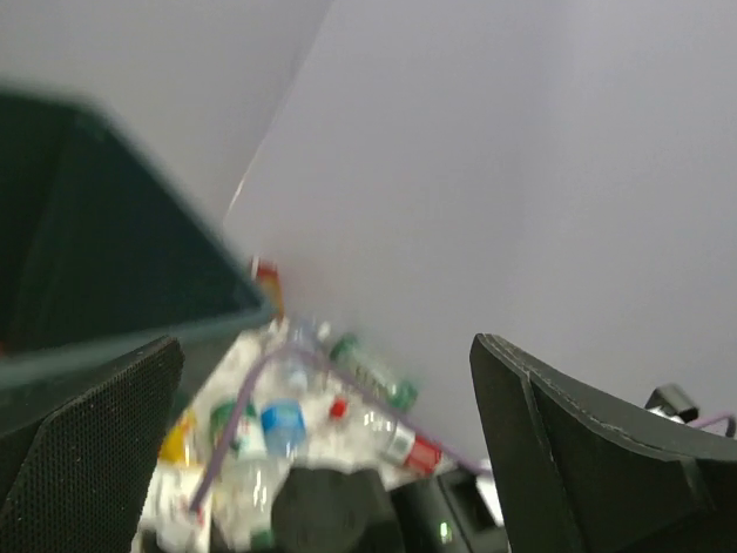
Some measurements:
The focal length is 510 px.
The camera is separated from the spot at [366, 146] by 89.6 centimetres.
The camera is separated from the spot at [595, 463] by 8.0 centimetres.
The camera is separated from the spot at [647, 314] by 76.8 centimetres.
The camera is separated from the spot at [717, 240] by 71.2 centimetres.
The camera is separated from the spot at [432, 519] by 34.3 centimetres.
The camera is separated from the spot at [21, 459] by 7.3 centimetres.
